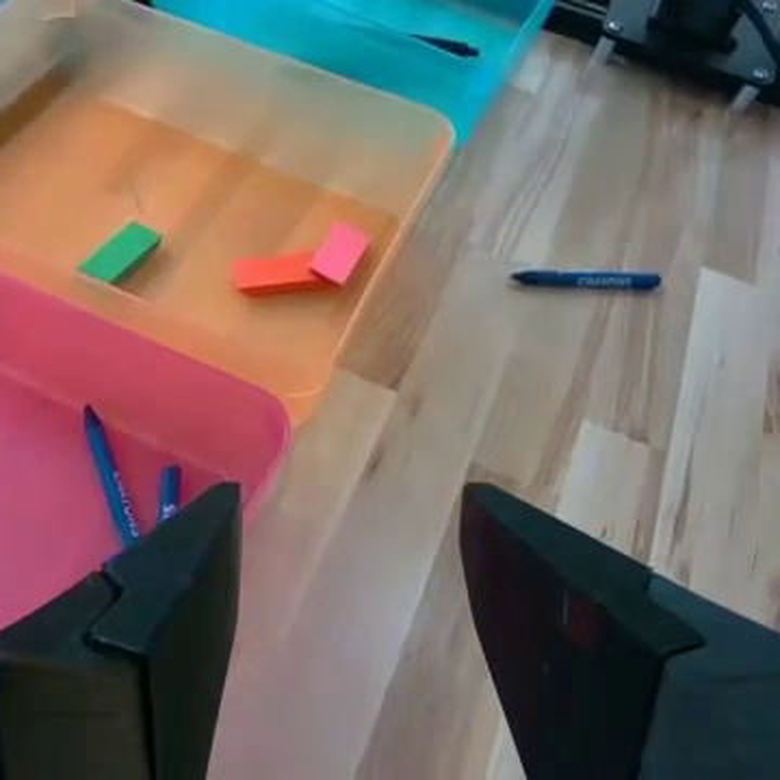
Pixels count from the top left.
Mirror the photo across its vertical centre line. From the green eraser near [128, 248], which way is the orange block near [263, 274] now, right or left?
Left
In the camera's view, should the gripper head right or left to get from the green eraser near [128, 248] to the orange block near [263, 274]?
Right
